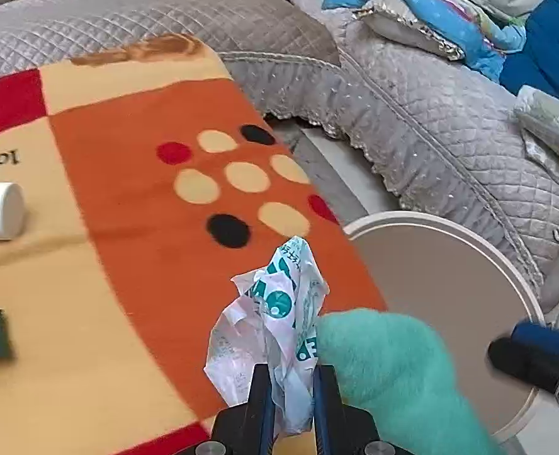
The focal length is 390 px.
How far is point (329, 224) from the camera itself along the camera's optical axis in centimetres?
28.2

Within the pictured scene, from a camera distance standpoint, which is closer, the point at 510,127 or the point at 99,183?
the point at 99,183

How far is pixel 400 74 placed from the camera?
3.010 ft

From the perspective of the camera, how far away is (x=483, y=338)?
16.41 inches

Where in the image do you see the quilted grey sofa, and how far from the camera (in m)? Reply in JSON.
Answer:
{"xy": [423, 126], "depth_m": 0.848}

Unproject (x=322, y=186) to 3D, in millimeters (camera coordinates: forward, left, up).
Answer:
(1075, -119, 116)

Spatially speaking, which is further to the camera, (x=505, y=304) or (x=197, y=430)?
(x=505, y=304)

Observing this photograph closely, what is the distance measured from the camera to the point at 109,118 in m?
0.332

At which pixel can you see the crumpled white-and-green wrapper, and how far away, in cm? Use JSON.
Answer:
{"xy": [272, 321], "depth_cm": 11.9}

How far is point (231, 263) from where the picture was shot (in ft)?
0.795

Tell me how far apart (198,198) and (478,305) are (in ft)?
1.159

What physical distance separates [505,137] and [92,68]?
0.739 meters

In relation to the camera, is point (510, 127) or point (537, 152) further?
point (510, 127)

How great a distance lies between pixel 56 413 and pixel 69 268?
3.65 inches

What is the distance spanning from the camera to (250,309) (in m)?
0.127

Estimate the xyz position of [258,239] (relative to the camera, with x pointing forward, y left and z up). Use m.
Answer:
(0.258, 0.014, -0.008)

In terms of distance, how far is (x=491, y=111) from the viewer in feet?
2.428

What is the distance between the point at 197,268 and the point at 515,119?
79.1cm

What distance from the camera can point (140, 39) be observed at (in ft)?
2.763
